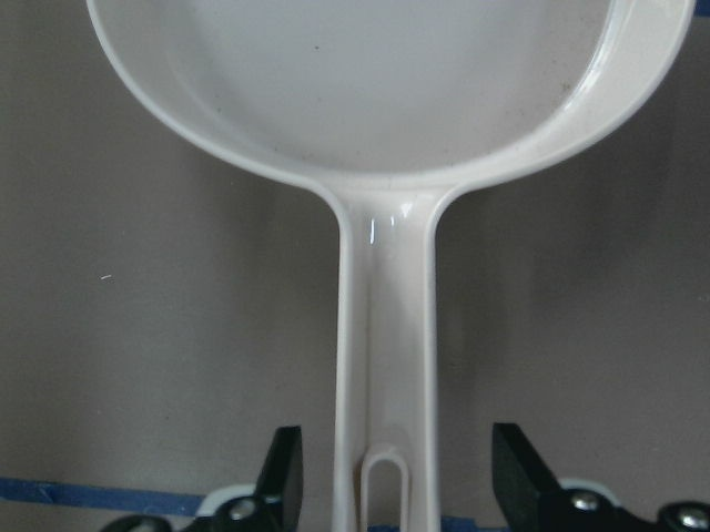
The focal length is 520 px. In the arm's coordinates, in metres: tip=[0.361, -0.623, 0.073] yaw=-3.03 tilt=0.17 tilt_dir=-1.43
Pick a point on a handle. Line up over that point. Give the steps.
Handle: at (385, 403)
Going straight down, the gripper lands at: (394, 446)
Gap right in the picture: about -0.003 m
Gap up in the picture: about 0.013 m
Picture right, in the arm's axes = (cos(yaw), sin(yaw)) = (cos(-3.03), sin(-3.03)) = (-0.994, -0.111)
Picture up, in the arm's axes = (-sin(yaw), cos(yaw)) = (0.111, -0.994)
Move = gap right * picture right + gap up * picture up = -0.003 * (-0.994, -0.111) + 0.013 * (0.111, -0.994) = (0.004, -0.013) m
Goal = tip + move = (0.361, -0.623) + (0.004, -0.013) = (0.365, -0.636) m
Length of the move = sqrt(0.004^2 + (-0.013)^2) = 0.014 m
Lined up already (within 0.02 m)? 0.014 < 0.02, so yes
